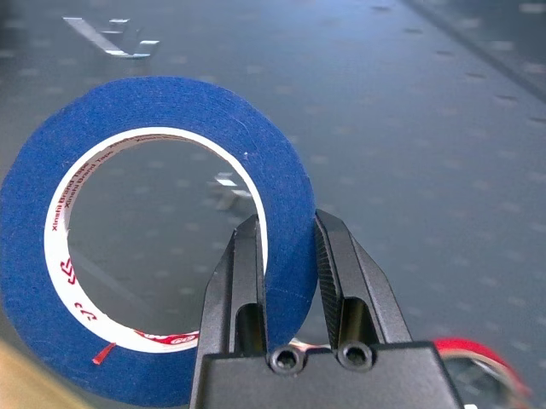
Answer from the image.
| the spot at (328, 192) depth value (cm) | 25.5 |
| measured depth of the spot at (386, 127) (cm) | 24.3 |
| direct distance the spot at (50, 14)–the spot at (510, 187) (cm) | 36.2 |
